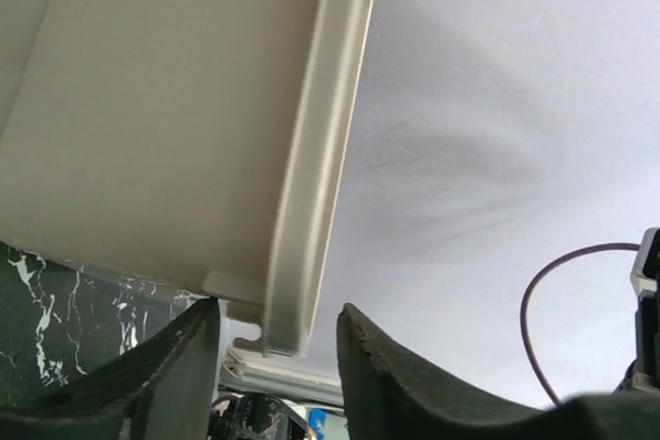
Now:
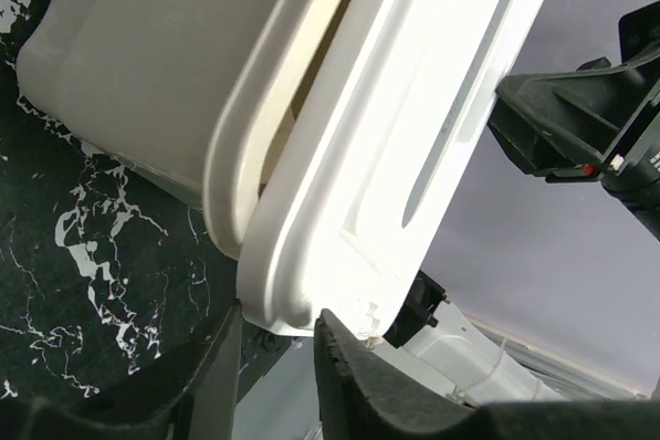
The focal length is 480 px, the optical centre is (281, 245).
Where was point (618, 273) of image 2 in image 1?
[450, 319]
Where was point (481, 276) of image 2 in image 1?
[327, 340]
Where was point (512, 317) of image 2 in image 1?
hidden
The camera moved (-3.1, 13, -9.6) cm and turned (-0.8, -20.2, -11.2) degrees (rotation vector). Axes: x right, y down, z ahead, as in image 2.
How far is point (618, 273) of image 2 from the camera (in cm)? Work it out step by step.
In image 1: (450, 319)
Lens distortion: small
With the camera's turn undone = (450, 319) rotated by (0.8, 20.2, 11.2) degrees = (653, 384)
Disparity in y = 384 - 273 = 111 px
Pixels from centre = 384 - 245 = 139 px
Depth = (focal length * move down - pixels from centre * move ahead) / disparity = (480 * 13 - 139 * (-9.6)) / 111 = (6240 - (-1334.4)) / 111 = 7574.4 / 111 = 68.2 cm
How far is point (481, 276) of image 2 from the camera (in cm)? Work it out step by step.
In image 1: (327, 340)
Lens distortion: small
With the camera's turn undone = (327, 340) rotated by (0.8, 20.2, 11.2) degrees = (488, 367)
Disparity in y = 367 - 276 = 91 px
Pixels from centre = 367 - 245 = 122 px
Depth = (focal length * move down - pixels from centre * move ahead) / disparity = (480 * 13 - 122 * (-9.6)) / 91 = (6240 - (-1171.2)) / 91 = 7411.2 / 91 = 81.4 cm
